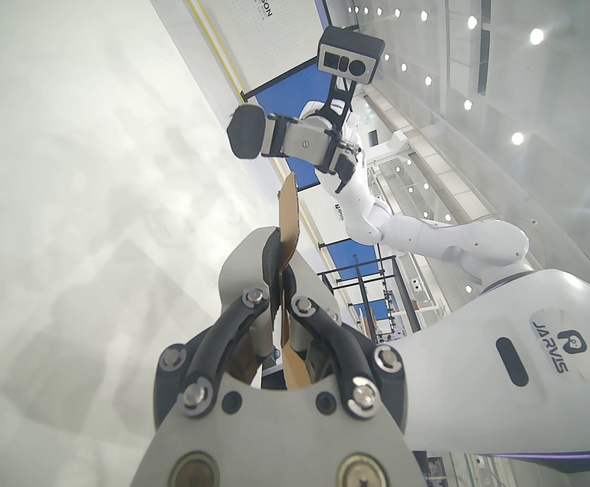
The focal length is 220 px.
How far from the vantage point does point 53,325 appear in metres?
0.15

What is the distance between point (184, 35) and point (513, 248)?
8.106ft

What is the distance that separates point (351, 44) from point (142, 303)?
34.4cm

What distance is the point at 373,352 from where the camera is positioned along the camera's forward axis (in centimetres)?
7.2

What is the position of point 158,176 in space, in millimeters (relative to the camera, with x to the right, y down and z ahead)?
(-165, -95, 290)

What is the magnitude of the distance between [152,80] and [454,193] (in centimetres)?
569.5

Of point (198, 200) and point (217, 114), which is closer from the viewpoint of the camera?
point (198, 200)

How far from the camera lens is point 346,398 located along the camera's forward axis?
5.6cm

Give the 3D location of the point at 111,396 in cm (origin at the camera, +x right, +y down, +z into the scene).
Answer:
(-14.3, 12.4, 17.3)

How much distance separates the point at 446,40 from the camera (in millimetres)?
3710

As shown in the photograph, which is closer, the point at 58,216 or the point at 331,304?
the point at 331,304

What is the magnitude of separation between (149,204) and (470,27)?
18.698ft

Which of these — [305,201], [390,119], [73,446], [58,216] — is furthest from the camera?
[390,119]

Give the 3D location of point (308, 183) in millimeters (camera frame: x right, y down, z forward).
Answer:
(404, -996, 3424)

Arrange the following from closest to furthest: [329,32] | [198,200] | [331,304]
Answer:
[331,304]
[329,32]
[198,200]

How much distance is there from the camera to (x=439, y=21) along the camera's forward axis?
3.67 meters

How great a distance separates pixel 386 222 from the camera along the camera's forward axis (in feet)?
1.58

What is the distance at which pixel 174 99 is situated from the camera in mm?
357

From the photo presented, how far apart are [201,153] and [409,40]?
6696 millimetres

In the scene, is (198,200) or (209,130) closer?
(198,200)

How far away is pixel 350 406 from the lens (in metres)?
0.05

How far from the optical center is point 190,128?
1.267 ft

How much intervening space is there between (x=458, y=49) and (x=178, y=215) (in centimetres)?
589.5
